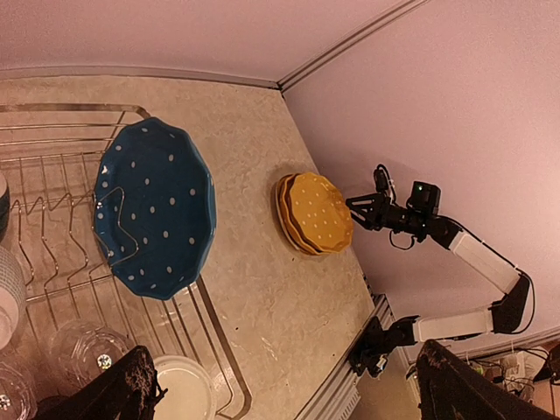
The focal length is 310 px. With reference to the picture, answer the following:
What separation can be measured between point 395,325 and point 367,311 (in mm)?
118

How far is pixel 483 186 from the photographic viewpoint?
680 mm

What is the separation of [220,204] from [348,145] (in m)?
0.48

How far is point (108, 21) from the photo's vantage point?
365 mm

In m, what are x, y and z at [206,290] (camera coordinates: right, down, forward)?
(-0.117, 0.124, 0.464)

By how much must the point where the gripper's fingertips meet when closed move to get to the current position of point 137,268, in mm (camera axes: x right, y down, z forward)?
(-170, 17, 239)

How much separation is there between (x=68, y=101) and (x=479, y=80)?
0.88 meters

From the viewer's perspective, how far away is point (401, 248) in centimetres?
85.3

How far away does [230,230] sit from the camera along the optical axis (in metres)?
0.55

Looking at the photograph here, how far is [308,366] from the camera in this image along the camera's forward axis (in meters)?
0.57

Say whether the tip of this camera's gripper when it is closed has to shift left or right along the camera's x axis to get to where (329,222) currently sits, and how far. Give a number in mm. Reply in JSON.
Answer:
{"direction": "right", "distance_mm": 110}

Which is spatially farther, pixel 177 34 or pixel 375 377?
pixel 375 377

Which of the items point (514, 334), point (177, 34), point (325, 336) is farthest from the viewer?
point (514, 334)

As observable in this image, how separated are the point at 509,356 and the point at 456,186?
1.907 feet

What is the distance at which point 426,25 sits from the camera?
2.156 ft

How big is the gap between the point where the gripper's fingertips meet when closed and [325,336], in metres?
0.60

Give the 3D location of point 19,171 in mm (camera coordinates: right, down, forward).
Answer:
(-338, -51, 298)

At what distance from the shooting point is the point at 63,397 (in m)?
0.24

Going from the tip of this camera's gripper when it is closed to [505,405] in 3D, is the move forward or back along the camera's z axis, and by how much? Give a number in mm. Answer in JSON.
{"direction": "back", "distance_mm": 45}

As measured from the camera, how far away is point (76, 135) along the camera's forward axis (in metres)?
0.38

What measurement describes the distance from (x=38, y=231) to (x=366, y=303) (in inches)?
30.81

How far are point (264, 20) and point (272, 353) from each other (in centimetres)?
65.2

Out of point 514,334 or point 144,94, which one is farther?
point 514,334

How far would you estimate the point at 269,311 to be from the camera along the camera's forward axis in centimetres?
54.7

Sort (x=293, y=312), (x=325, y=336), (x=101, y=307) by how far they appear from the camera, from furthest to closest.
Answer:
(x=325, y=336) > (x=293, y=312) > (x=101, y=307)

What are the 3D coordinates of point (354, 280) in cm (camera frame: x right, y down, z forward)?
(20.1, 19.0, 81.5)

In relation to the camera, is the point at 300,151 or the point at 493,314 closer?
the point at 493,314
